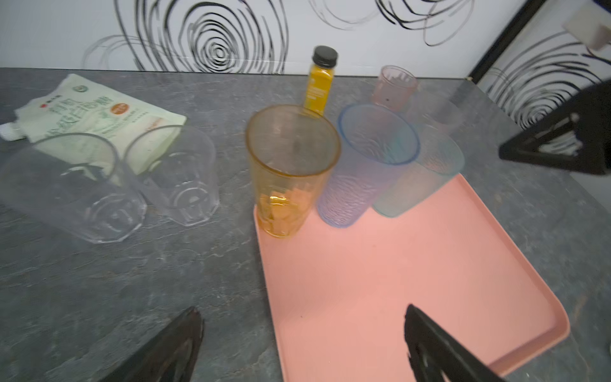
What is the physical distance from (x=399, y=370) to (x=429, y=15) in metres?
0.676

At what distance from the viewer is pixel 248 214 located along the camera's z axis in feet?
0.980

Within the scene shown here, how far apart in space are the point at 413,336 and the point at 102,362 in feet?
0.885

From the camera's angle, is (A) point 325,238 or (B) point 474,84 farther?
(B) point 474,84

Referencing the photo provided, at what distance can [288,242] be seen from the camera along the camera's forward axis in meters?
0.283

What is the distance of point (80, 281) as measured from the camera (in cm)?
22.5

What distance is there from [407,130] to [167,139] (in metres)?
0.268

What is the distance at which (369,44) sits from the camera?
532mm

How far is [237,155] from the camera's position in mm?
351

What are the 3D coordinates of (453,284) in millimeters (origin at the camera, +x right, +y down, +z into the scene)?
(204, 115, 292)

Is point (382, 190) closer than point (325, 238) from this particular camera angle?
Yes

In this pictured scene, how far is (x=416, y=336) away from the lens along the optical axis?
0.275 feet

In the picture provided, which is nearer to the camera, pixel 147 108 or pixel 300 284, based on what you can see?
pixel 300 284

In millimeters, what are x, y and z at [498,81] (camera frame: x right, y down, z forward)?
(584, -316, 641)

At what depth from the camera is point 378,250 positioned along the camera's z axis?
29.9cm

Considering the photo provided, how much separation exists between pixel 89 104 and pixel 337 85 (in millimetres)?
463

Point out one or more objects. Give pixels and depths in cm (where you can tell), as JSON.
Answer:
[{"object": "orange tumbler", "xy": [290, 172]}, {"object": "blue tumbler", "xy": [363, 166], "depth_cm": 19.7}, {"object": "pink tumbler", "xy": [393, 86]}]

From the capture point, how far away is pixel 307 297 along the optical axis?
25.1 cm
